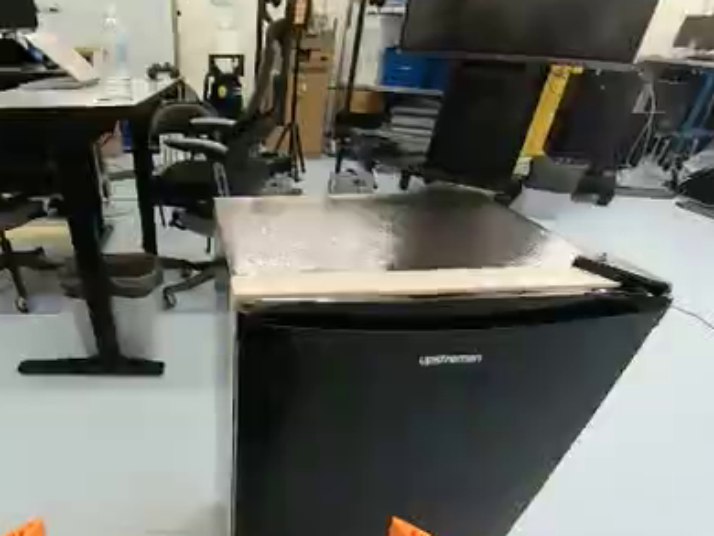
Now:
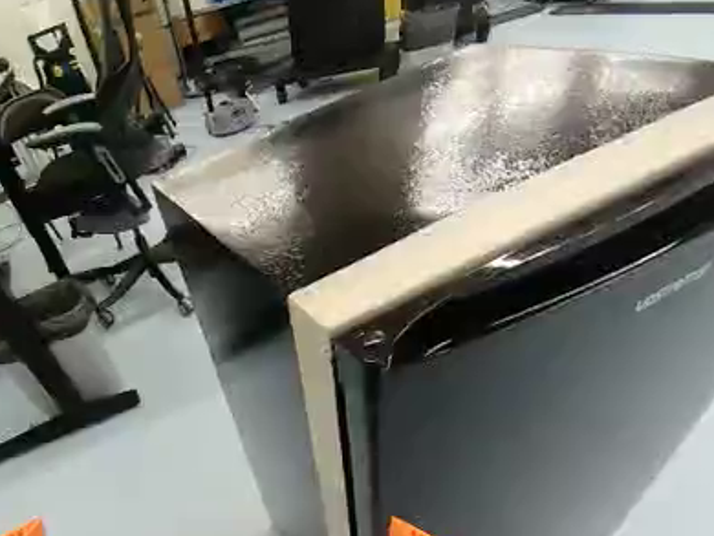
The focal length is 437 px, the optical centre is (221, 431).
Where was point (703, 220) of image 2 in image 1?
[472, 323]
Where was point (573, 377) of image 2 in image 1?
[378, 392]
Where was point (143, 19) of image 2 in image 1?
[315, 75]
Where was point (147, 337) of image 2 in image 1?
[194, 328]
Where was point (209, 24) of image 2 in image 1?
[369, 101]
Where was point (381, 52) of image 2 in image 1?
[505, 179]
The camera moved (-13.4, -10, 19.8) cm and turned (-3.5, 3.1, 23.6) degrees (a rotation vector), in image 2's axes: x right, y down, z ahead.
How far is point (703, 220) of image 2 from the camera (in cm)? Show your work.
Same point in image 1: (472, 323)
Lens distortion: too large to triangulate
Estimated depth ≈ 26.0 cm
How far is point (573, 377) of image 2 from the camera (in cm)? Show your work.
Same point in image 1: (378, 392)
Lens distortion: small
Corrected for the turn = (378, 392) rotated by (3.5, -3.1, -23.6) degrees = (320, 312)
Shift in x = 320 - 573 = -253 px
Pixels from centre = 320 - 221 = 99 px
Depth = (focal length · move right - pixels from centre · move ahead) / shift = (437 · (-13.4) - 99 · 19.8) / (-253) = (-5855.8 - 1960.2) / (-253) = -7816 / (-253) = 30.9 cm
